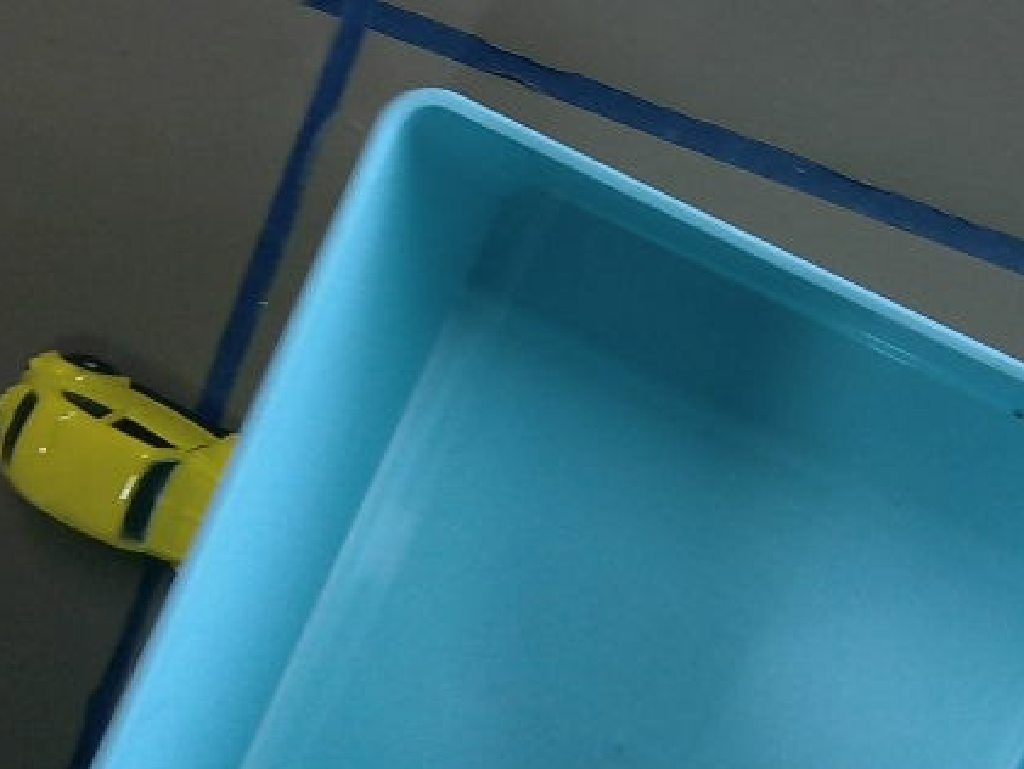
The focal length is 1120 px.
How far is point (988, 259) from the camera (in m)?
0.352
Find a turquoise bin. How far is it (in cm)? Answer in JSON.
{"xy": [633, 560], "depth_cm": 36.5}
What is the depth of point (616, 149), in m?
0.368
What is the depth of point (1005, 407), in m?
0.348
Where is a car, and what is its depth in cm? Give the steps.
Location: (93, 446)
Opposite edges: (67, 524), (138, 383)
Apparent size = √((138 − 67)² + (524 − 383)²) = 158 px
Physical size ≈ 5.2 cm
Distance from the camera = focal length × physical size ÷ apparent size = 1120 × 5.2 ÷ 158 = 36.9 cm
